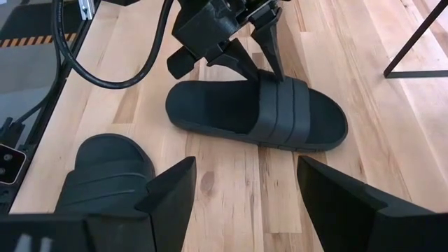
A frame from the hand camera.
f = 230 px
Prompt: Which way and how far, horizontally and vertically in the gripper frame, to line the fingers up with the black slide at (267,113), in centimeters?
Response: It's 3.3 cm right and 2.1 cm down in the gripper's frame.

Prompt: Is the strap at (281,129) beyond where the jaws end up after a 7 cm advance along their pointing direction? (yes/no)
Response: yes

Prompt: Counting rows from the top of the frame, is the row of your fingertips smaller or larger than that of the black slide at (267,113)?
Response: The row number is larger for the fingertips.

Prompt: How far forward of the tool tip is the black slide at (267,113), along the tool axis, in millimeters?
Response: Around 155 mm forward.

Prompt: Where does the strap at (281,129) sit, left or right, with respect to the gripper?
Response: Going by the photo, right.

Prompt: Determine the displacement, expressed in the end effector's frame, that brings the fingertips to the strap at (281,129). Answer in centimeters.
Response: The TCP reaches the strap at (281,129) after a tool-frame translation of 5.0 cm right, 4.1 cm down and 15.4 cm forward.

